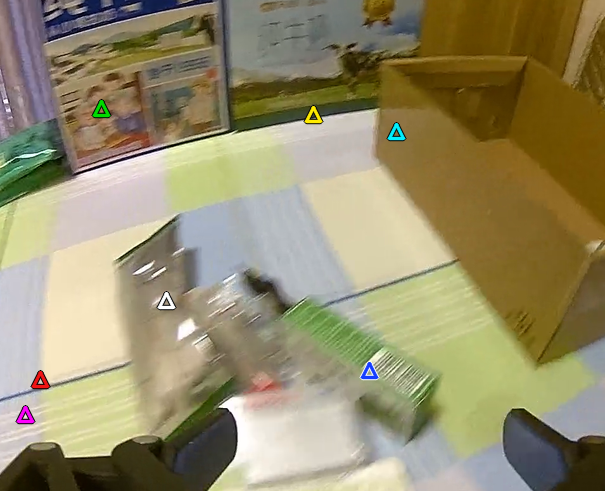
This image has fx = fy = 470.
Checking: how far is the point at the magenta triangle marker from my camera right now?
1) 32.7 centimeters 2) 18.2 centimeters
1
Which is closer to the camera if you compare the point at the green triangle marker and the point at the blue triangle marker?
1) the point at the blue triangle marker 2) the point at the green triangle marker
1
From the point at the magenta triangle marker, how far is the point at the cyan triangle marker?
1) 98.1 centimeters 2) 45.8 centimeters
2
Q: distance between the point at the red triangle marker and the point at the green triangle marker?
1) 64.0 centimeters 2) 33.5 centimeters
2
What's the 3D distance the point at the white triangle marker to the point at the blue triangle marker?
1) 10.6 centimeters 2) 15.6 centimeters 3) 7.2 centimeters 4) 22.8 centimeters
2
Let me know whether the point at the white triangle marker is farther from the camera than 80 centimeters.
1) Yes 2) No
2
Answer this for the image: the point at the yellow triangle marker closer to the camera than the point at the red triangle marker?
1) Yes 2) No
2
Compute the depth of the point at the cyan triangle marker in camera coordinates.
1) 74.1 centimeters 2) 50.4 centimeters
2
